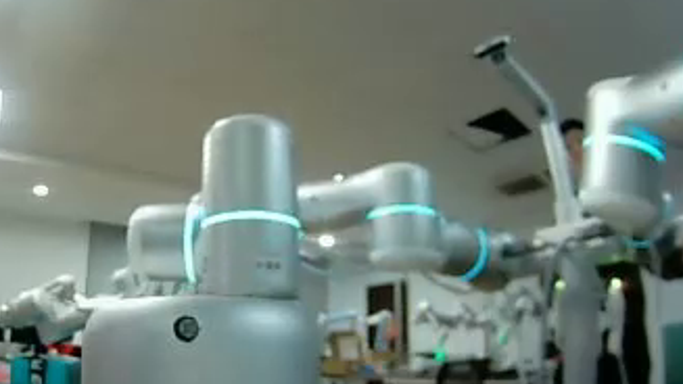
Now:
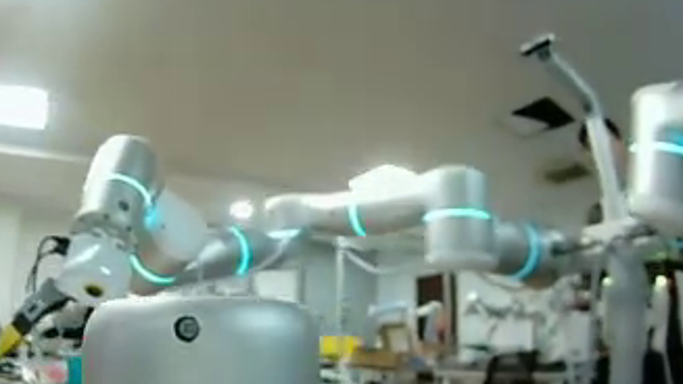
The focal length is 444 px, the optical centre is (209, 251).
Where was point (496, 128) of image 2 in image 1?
[449, 138]
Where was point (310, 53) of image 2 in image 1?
[265, 59]
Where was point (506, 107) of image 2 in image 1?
[460, 117]
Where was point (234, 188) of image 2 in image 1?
[182, 193]
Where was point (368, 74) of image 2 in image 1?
[323, 82]
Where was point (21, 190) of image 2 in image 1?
out of view
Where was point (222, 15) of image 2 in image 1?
[179, 19]
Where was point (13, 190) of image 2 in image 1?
out of view
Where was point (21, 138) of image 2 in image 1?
out of view
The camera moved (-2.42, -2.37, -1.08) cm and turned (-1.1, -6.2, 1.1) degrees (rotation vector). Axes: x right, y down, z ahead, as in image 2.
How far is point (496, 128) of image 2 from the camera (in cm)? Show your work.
Match in image 1: (449, 138)
Lens distortion: too large to triangulate
Depth by eye ≈ 290.8 cm
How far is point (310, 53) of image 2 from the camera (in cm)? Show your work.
Match in image 1: (265, 59)
Lens distortion: too large to triangulate
Depth by eye ≈ 240.8 cm
